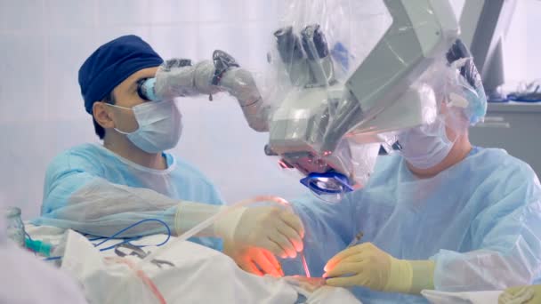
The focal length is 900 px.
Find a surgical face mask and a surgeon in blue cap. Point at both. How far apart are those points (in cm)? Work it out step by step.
Surgical face mask: at (155, 125), depth ~ 223.3 cm
Surgeon in blue cap: at (149, 169), depth ~ 232.1 cm
Offset across the image ~ 11.3 cm
Depth offset = 232.1 - 223.3 = 8.8 cm
Total distance = sqrt(offset across the image**2 + depth offset**2) = sqrt(11.3**2 + 8.8**2) = 14.3 cm
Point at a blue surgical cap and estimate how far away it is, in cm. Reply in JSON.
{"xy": [114, 67], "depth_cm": 228.9}
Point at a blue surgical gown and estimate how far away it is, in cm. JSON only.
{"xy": [120, 194], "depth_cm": 205.8}
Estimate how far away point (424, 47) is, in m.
1.55
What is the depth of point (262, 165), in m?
2.95
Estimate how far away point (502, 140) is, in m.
2.75
